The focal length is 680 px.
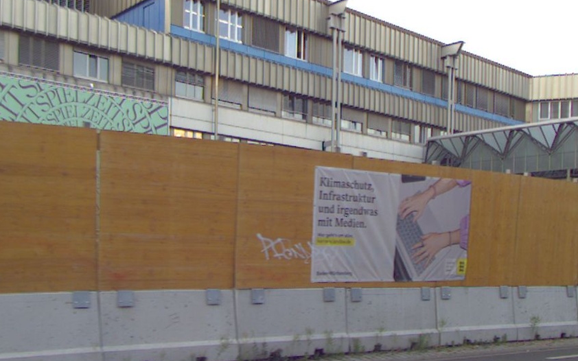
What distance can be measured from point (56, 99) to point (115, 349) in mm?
23595

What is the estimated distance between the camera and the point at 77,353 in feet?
26.4

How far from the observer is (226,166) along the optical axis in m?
9.57

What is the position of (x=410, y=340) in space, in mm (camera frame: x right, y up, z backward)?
(2034, -2574, -11238)

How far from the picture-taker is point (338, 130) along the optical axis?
1677 inches

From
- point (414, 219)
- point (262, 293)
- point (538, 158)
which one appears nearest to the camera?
point (262, 293)

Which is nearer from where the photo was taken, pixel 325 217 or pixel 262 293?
pixel 262 293

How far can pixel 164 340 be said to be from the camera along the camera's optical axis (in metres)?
8.78

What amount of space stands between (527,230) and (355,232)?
427 centimetres

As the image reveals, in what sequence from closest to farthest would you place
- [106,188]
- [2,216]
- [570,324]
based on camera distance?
1. [2,216]
2. [106,188]
3. [570,324]

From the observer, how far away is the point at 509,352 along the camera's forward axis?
10705 mm

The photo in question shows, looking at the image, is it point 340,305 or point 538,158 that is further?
point 538,158

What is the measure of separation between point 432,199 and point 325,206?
2.29m

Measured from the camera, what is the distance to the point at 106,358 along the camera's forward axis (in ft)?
27.1

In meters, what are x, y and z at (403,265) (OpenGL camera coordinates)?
(1.93, -1.40, -11.48)

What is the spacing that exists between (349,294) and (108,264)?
399cm

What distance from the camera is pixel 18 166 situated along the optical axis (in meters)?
8.07

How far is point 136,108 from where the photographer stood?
32649 millimetres

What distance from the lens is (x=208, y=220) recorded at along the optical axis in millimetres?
9392

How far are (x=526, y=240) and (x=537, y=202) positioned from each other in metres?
0.75

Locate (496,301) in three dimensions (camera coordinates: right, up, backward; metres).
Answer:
(3.83, -2.17, -12.65)

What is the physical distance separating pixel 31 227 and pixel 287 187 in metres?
3.75
